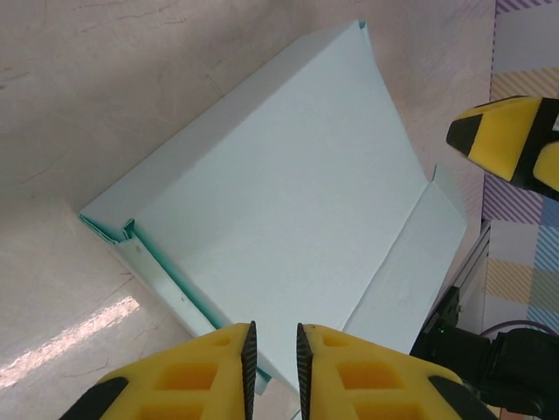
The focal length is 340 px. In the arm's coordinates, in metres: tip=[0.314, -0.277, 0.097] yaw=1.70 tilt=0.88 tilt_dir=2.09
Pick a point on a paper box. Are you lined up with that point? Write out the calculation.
Paper box: at (290, 209)
Going straight down, the gripper lands at: (204, 306)
Gap right in the image ≈ 0.040 m
Gap up in the image ≈ 0.029 m
Image right, in the arm's axes = (cos(yaw), sin(yaw)) = (cos(1.70), sin(1.70)) = (-0.129, 0.992)
Image up, in the arm's axes = (-sin(yaw), cos(yaw)) = (-0.992, -0.129)
Move = gap right × image right + gap up × image up = 0.040 × (-0.129, 0.992) + 0.029 × (-0.992, -0.129) = (-0.034, 0.036) m
Target = tip + move = (0.314, -0.277) + (-0.034, 0.036) = (0.280, -0.241) m
Length of the move = √((-0.034)² + 0.036²) = 0.050 m
Lined up (within 0.02 m)? 0.050 ≥ 0.02, so no
